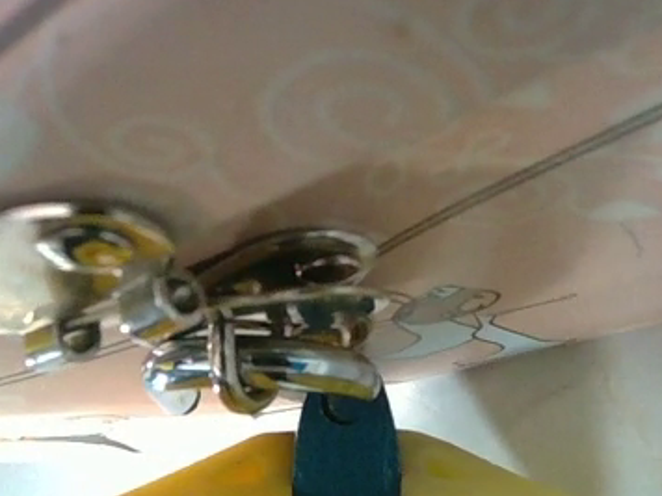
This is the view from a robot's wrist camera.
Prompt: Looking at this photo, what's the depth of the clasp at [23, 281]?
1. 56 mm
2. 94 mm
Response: 1

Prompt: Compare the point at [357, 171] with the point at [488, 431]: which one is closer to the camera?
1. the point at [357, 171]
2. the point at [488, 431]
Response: 1

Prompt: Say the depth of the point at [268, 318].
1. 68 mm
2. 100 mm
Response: 1

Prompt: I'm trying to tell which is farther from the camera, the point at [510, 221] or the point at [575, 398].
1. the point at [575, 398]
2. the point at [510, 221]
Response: 1

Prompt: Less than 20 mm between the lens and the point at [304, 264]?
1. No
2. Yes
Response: 1

